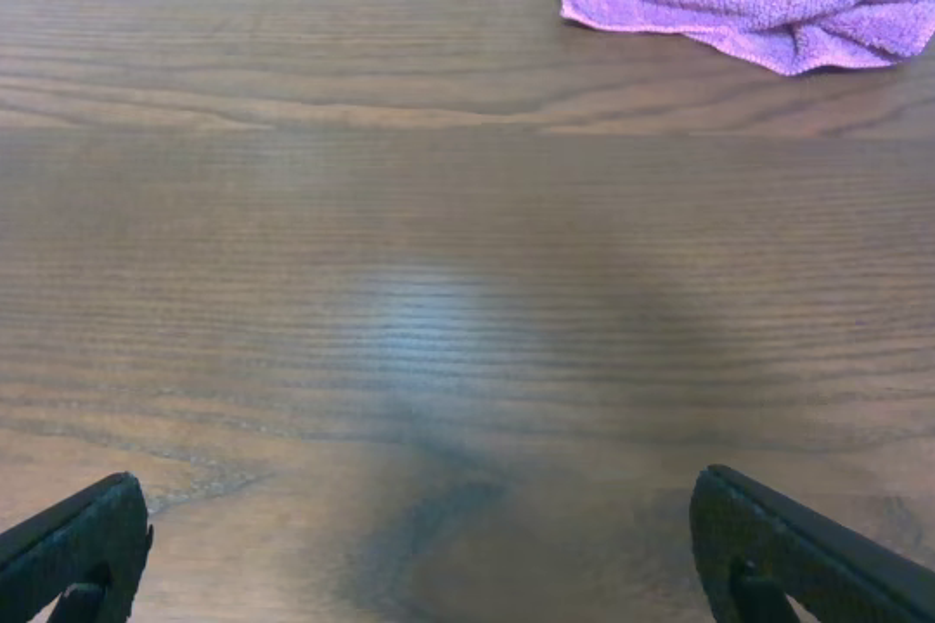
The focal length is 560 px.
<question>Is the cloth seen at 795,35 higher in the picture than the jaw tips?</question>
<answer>yep</answer>
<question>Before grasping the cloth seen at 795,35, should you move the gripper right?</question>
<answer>yep</answer>
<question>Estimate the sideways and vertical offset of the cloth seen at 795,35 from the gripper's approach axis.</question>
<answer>right: 216 mm, up: 81 mm</answer>
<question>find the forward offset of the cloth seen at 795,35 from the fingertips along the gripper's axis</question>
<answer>276 mm</answer>
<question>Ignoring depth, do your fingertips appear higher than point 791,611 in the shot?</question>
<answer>yep</answer>
